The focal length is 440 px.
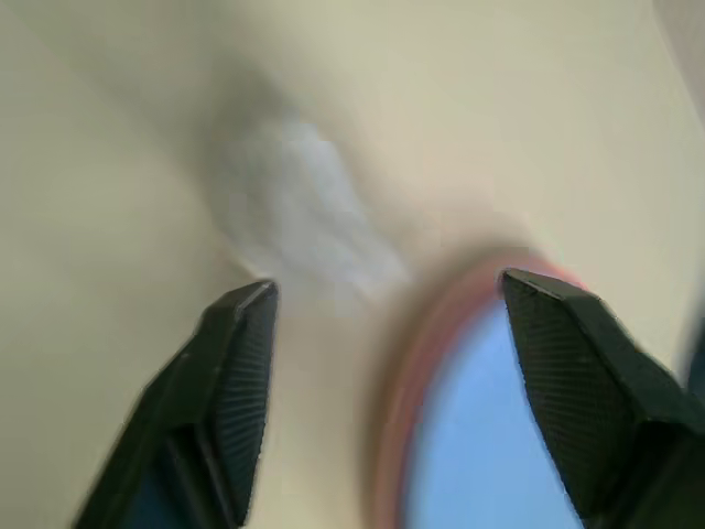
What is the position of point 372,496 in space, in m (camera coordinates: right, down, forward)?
(0.010, 0.091, 0.168)

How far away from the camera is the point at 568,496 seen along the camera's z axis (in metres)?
0.071

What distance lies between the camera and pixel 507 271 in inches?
3.99

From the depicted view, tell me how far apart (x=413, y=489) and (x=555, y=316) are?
12.9 cm

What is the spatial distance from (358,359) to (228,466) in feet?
0.356

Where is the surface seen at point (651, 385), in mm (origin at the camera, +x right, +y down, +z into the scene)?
(43, 17, 61)

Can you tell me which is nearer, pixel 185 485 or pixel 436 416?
pixel 185 485

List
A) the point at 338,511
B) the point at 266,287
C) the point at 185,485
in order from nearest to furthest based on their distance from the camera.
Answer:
the point at 185,485, the point at 266,287, the point at 338,511

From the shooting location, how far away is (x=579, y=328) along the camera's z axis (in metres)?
0.069

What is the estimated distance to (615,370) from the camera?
6.2 cm

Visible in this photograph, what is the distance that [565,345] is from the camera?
0.238ft

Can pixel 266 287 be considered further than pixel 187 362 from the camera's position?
Yes

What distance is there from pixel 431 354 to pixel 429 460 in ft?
0.142

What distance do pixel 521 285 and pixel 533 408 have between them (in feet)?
0.080

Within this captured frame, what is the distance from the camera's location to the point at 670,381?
0.061 m

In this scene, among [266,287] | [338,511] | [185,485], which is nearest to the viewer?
[185,485]

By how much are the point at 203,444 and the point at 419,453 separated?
0.138 meters

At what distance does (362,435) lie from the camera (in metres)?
0.168

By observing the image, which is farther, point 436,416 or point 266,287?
point 436,416

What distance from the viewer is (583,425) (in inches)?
2.68

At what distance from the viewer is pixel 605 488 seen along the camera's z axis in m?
0.064

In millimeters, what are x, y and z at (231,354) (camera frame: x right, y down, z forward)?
(-18, 14, 69)

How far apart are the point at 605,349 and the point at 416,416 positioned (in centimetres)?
12.5
